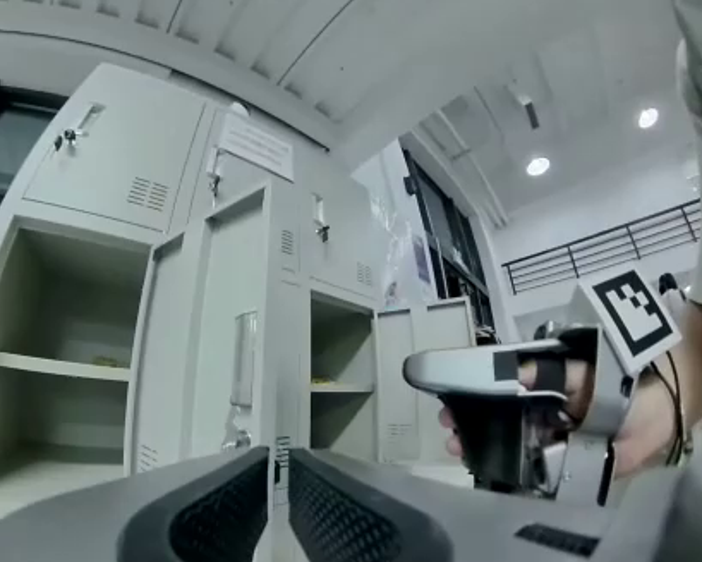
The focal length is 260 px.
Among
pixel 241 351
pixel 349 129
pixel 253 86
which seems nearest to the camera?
pixel 241 351

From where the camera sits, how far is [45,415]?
0.955 feet

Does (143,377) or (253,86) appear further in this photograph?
(253,86)

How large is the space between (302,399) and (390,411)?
11.37 inches

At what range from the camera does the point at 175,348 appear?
0.24 m

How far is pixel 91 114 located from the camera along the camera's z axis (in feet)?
1.03

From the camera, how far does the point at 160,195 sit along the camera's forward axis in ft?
1.25

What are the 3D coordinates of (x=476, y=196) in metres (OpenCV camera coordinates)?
(2.821, -1.889, 5.832)

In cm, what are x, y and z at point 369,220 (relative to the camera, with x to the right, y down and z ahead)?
(6.6, -20.1, 89.4)

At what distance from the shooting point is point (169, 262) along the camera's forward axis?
1.101 ft

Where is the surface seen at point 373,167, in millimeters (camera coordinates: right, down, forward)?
(214, -963, 2231)

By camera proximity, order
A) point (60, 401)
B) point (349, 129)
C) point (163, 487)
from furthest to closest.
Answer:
point (349, 129) → point (60, 401) → point (163, 487)

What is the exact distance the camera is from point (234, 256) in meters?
0.27

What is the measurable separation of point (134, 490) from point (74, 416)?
72.6 cm

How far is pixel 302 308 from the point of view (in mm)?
548

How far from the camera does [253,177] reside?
0.57 m

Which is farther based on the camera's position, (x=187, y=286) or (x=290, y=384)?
(x=290, y=384)

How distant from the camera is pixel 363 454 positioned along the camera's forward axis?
675 millimetres

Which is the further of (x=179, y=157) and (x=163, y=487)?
(x=179, y=157)

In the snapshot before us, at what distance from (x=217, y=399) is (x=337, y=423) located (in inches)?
26.06

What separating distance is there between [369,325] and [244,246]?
1.857ft

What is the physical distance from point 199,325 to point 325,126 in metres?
1.78

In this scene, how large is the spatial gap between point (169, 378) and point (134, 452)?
0.14m
